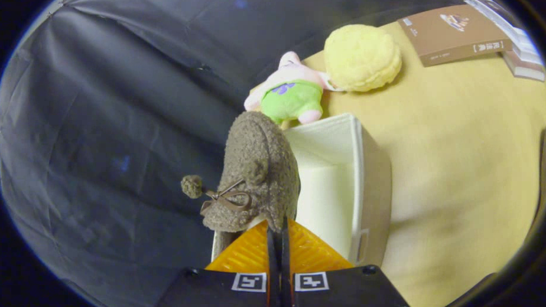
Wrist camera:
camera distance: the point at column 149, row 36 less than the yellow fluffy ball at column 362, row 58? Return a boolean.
False
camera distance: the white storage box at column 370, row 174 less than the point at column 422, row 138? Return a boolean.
True
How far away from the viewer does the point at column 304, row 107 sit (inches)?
That's 14.4 inches.
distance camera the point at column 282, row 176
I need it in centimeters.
14.3 centimeters or so.
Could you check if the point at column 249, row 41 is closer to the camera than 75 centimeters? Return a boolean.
True
